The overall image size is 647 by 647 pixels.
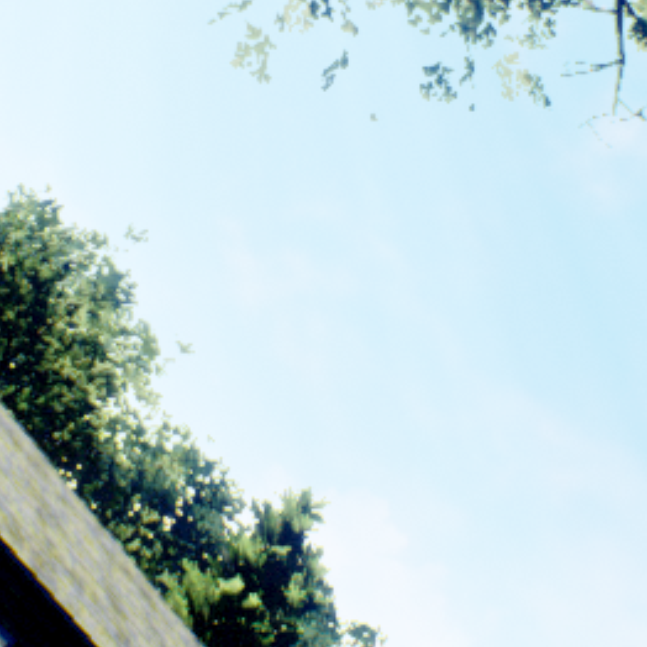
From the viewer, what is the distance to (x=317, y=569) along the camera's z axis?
7301cm

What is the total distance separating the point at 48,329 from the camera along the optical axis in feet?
171

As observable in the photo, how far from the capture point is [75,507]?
21.0m

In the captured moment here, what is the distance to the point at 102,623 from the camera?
17.0m

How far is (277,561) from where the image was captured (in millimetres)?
63443

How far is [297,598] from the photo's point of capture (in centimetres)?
7079

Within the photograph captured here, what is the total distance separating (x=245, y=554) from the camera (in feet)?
206

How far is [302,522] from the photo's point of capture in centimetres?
6496
